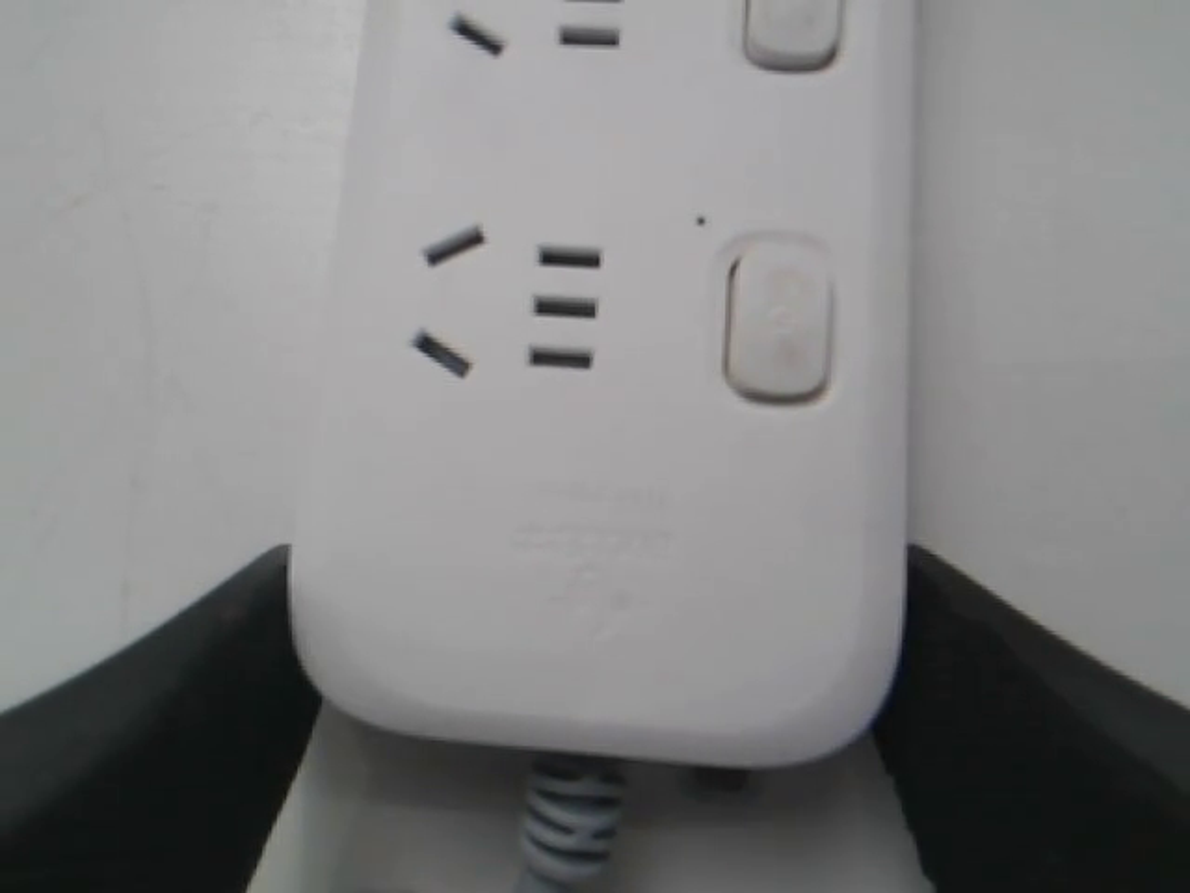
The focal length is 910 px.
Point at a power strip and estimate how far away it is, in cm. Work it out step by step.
Location: (595, 560)
Endpoints: (338, 376), (905, 385)
Size in the image = √((905 − 338)² + (385 − 376)²) = 567 px
Physical size ≈ 6.6 cm
Distance from the camera = focal length × physical size ÷ size in the image = 910 × 6.6 ÷ 567 = 10.6 cm
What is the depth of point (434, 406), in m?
0.103
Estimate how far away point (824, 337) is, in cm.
10.5
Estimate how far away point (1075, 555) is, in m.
0.132
